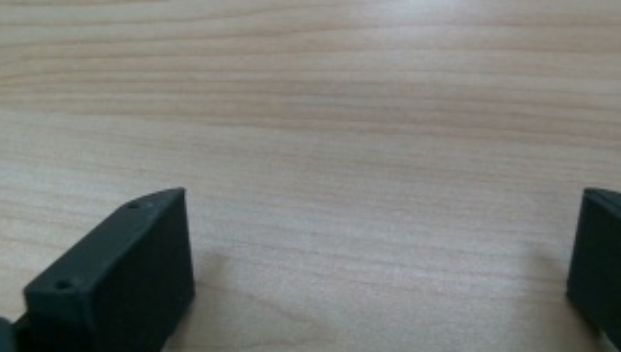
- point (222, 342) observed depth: 9.7 cm.
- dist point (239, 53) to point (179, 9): 2.7 cm.
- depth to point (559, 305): 9.6 cm.
